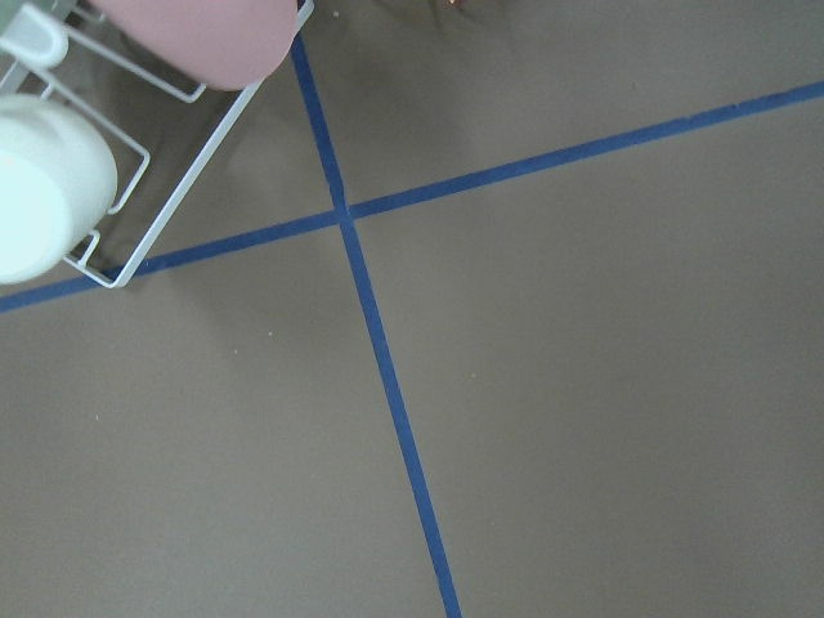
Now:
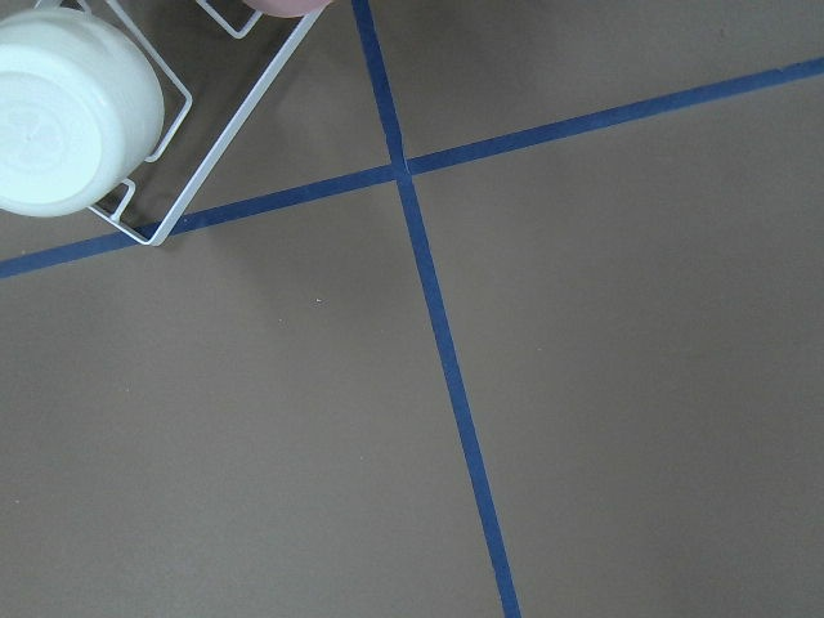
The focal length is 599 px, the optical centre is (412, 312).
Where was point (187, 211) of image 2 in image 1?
[148, 256]
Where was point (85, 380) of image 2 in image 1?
[59, 410]
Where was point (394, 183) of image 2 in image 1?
[338, 227]
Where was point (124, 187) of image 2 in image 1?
[89, 237]
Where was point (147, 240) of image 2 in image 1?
[111, 282]
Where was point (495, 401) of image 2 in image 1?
[432, 423]
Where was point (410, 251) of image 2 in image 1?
[352, 289]
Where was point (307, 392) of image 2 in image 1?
[261, 417]
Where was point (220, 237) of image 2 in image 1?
[179, 278]
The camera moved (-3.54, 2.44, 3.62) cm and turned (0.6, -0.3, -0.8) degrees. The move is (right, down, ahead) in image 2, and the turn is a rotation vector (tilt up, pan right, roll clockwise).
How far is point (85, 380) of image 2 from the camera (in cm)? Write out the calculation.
Same point in image 1: (59, 410)
Lens distortion: small
Corrected for the turn = (59, 410) rotated by (-0.6, 0.3, 0.8) degrees = (61, 411)
Parallax in y = 411 − 380 = 31 px
Pixels from centre = 411 − 312 = 99 px
Depth = (focal length × move down − pixels from centre × move ahead) ÷ parallax = (599 × 2.44 − 99 × 3.62) ÷ 31 = (1461.56 − 358.38) ÷ 31 = 1103.18 ÷ 31 = 35.6 cm
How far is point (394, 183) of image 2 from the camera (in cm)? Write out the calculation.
Same point in image 1: (338, 227)
Lens distortion: small
Corrected for the turn = (338, 227) rotated by (-0.6, 0.3, 0.8) degrees = (342, 232)
Parallax in x = 342 − 394 = -52 px
Pixels from centre = 342 − 412 = -70 px
Depth = (focal length × move right − pixels from centre × move ahead) ÷ parallax = (599 × (-3.54) − (-70) × 3.62) ÷ (-52) = (-2120.46 − (-253.4)) ÷ (-52) = -1867.06 ÷ (-52) = 35.9 cm
